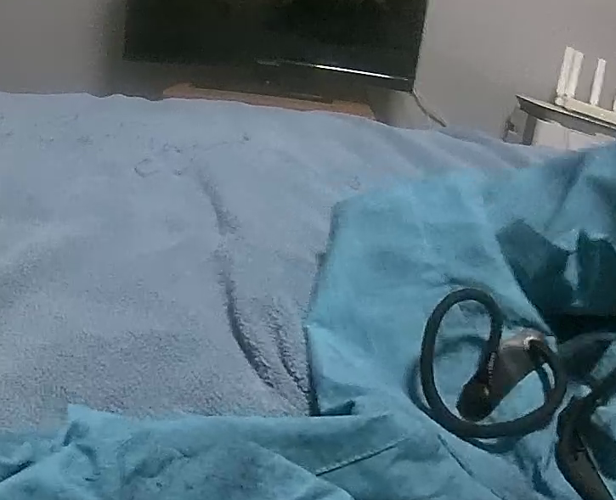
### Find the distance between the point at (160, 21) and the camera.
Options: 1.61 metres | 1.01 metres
1.61 metres

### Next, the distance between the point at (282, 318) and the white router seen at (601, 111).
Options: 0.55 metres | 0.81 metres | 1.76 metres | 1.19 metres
1.76 metres

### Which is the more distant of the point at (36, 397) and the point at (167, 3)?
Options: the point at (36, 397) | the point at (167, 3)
the point at (167, 3)

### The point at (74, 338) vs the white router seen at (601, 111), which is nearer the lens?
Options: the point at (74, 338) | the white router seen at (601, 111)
the point at (74, 338)

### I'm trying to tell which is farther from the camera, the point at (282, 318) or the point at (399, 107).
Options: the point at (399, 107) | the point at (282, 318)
the point at (399, 107)

